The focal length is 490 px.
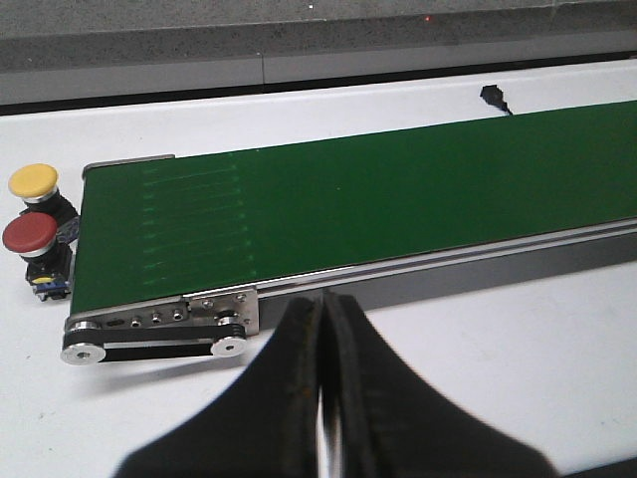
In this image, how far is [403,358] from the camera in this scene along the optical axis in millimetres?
399

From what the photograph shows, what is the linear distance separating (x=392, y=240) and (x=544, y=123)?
0.225 m

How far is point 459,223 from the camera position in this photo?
40.5 centimetres

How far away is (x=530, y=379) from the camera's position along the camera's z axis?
38.9 centimetres

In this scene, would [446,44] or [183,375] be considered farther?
[446,44]

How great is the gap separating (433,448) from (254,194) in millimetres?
370

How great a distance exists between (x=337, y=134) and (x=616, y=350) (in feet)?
1.155

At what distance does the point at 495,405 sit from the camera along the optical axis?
0.375m

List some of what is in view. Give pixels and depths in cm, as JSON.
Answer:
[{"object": "red button", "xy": [28, 236], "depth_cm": 37.6}, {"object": "black plug", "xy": [493, 97], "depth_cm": 62.4}, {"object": "green conveyor belt", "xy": [398, 189], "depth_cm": 42.9}, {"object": "yellow button", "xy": [33, 181], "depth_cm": 41.5}]

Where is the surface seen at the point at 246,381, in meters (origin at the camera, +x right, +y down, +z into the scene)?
(-0.012, 0.027, 0.081)

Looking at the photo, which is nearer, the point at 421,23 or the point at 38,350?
the point at 38,350

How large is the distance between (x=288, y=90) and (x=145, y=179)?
0.277 meters

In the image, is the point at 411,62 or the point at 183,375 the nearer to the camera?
the point at 183,375

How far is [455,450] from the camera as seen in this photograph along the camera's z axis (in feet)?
0.199

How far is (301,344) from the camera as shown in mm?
96

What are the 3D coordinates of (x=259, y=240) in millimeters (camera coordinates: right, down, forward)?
(-48, 19, 388)

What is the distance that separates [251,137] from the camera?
0.573 m

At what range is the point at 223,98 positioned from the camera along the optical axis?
0.621 meters
